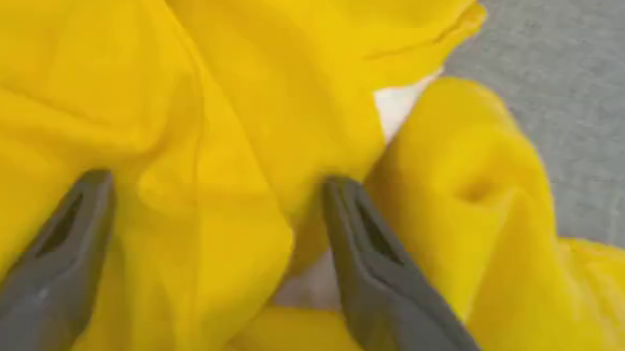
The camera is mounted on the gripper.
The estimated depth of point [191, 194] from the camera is 4 in.
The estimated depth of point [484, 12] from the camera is 6 in.
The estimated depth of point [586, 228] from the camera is 6 in.
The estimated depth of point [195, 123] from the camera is 4 in.
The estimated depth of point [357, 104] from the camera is 5 in.
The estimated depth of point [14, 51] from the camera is 4 in.
